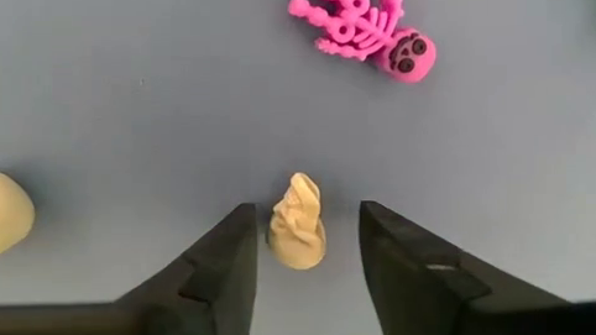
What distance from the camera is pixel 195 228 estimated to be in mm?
110

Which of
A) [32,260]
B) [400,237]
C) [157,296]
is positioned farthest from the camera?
[32,260]

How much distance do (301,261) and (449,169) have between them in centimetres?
4.8

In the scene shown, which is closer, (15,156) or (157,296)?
(157,296)

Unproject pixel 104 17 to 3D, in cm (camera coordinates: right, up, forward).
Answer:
(-4.4, 3.4, 8.8)

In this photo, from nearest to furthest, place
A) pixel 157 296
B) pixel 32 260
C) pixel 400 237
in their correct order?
1. pixel 157 296
2. pixel 400 237
3. pixel 32 260

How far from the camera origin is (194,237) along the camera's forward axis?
4.37 inches

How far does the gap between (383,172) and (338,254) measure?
2.7cm

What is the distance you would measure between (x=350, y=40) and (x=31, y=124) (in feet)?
0.26

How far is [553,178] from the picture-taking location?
11.9 cm

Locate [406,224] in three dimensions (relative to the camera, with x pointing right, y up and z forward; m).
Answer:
(0.024, -0.013, 0.092)

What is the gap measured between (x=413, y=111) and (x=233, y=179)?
5.0 centimetres

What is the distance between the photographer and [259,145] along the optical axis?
0.10 meters

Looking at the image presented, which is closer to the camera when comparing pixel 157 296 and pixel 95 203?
pixel 157 296

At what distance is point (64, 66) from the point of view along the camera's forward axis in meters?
0.09

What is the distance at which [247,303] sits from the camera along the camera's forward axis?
8.7cm

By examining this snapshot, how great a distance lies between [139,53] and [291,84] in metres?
0.04

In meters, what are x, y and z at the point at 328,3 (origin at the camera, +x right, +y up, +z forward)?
(0.007, 0.037, 0.091)

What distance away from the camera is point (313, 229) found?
103 millimetres

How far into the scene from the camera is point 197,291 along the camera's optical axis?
61 mm

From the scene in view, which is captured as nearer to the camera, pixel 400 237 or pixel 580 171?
pixel 400 237

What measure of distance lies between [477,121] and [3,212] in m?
0.12

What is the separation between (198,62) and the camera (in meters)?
0.09
